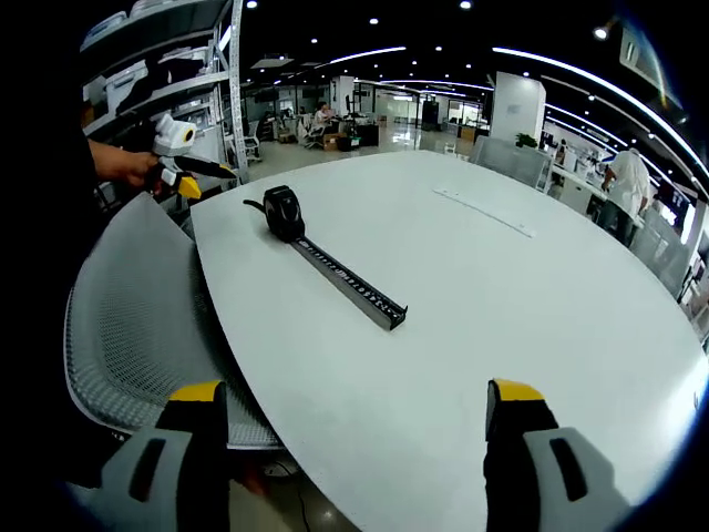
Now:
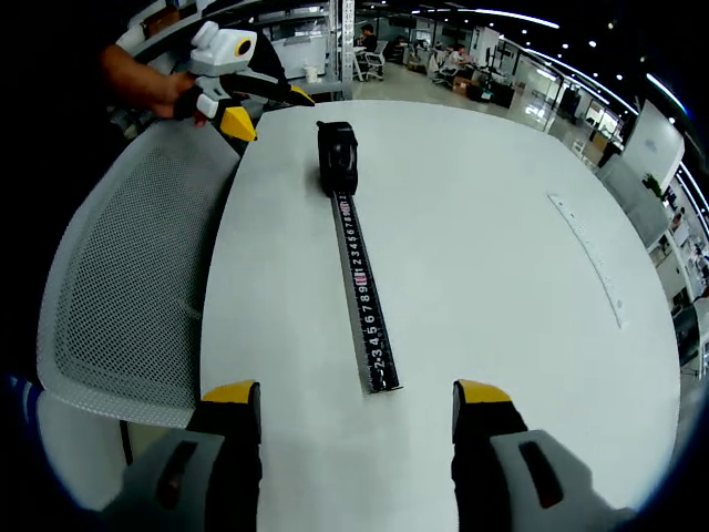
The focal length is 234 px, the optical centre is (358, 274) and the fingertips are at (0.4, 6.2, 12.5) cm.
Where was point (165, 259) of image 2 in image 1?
[170, 315]
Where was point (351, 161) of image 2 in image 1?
[298, 211]
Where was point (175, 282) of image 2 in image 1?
[188, 332]
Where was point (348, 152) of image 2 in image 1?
[294, 204]
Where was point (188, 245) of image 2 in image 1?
[183, 303]
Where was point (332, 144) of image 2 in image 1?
[282, 199]
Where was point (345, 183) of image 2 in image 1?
[298, 228]
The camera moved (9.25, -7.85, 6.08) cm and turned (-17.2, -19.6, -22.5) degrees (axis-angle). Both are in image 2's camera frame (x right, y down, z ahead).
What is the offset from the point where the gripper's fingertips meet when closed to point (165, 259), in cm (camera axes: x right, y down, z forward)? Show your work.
Same point in image 1: (170, 315)
Lens distortion: too large to triangulate
Estimated depth ≈ 19.9 cm
Right of the camera ≈ -22.0 cm
Down from the camera ≈ -1.6 cm
From the fingertips = (right, down, depth) − fingertips = (-22.0, -1.6, 19.9) − (0.4, 6.2, 12.5) = (-22.4, -7.8, 7.4) cm
Would the fingertips close on that exact spot? no
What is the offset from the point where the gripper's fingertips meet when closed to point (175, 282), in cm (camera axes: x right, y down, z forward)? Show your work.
Same point in image 1: (188, 332)
Lens distortion: too large to triangulate
Estimated depth ≈ 20.5 cm
Right of the camera ≈ -20.7 cm
Down from the camera ≈ 0.9 cm
From the fingertips = (right, down, depth) − fingertips = (-20.7, 0.9, 20.5) − (0.4, 6.2, 12.5) = (-21.1, -5.3, 8.0) cm
Would the fingertips close on that exact spot? no
